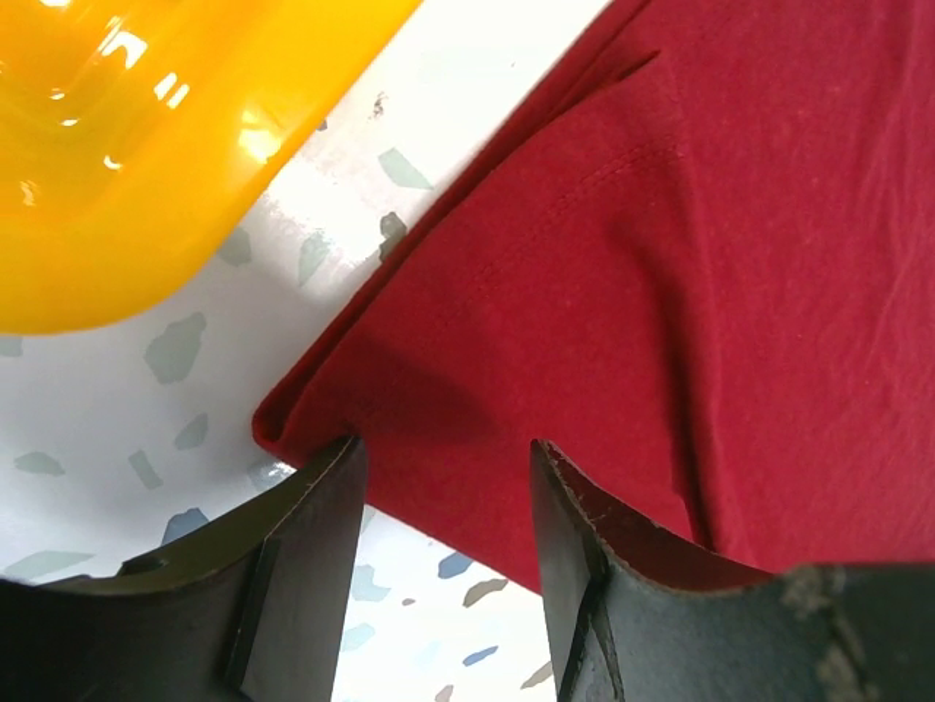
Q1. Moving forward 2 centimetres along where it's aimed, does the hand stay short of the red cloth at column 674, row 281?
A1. Yes

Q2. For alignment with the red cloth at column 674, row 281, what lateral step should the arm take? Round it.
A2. 7 centimetres to the right

